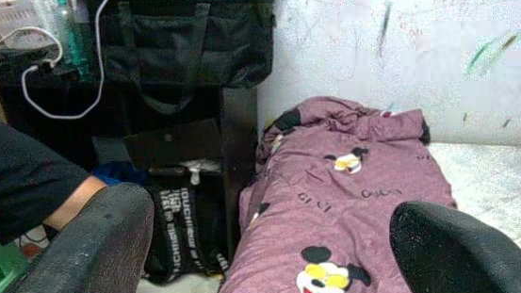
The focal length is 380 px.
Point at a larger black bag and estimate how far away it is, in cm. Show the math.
Location: (194, 31)
Edge pixels: (101, 37), (271, 37)
Size in pixels = 271 - 101 = 170 px
Real size ≈ 41.3 cm
Distance = focal length * real size / size in pixels = 380 * 41.3 / 170 = 92.3 cm
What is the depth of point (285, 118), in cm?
125.0
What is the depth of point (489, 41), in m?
1.103
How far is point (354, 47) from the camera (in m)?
1.188
